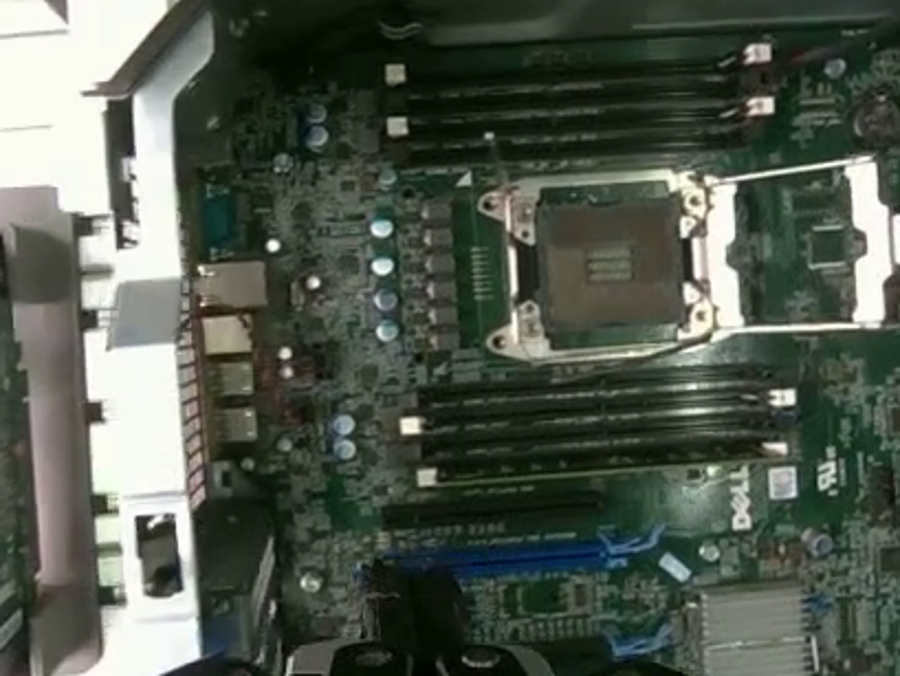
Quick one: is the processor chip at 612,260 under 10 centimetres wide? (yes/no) yes
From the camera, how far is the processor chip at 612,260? about 0.350 metres
